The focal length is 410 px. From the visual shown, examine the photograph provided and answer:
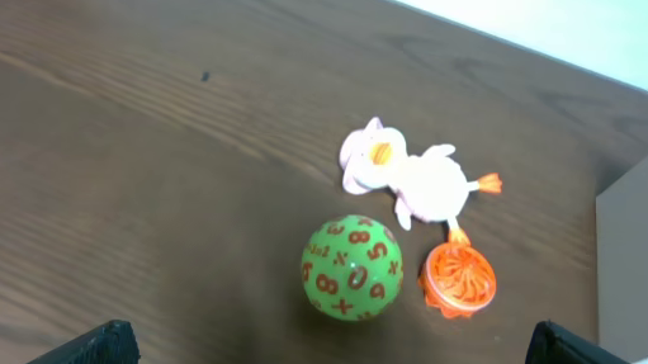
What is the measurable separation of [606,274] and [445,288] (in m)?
0.161

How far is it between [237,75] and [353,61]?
0.133 m

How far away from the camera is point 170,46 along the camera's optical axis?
1.385 feet

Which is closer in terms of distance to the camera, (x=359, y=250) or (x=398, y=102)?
(x=359, y=250)

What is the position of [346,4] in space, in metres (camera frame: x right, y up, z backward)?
(0.030, 0.230, -0.543)

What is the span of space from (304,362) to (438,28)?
464 millimetres

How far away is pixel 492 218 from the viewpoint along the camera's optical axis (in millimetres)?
361

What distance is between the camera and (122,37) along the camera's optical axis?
16.37 inches

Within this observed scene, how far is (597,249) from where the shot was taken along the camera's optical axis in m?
0.360

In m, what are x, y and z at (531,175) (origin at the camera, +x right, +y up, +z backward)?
(0.206, 0.006, -0.406)

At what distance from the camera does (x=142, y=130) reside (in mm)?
347

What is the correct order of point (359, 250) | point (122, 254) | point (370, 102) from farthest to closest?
point (370, 102) → point (122, 254) → point (359, 250)

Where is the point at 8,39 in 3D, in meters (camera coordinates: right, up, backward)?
(-0.292, 0.131, -0.383)

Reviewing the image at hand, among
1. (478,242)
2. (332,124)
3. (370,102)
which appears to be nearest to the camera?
(478,242)

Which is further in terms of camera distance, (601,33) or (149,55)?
(601,33)

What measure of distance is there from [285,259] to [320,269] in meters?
0.063

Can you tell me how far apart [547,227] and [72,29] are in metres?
0.489

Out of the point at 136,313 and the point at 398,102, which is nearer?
the point at 136,313

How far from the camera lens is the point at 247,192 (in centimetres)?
32.8

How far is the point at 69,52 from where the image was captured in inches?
15.28

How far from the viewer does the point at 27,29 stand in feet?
1.300

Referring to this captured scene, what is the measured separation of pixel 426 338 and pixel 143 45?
37.6cm

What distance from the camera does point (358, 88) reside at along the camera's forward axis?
439 mm
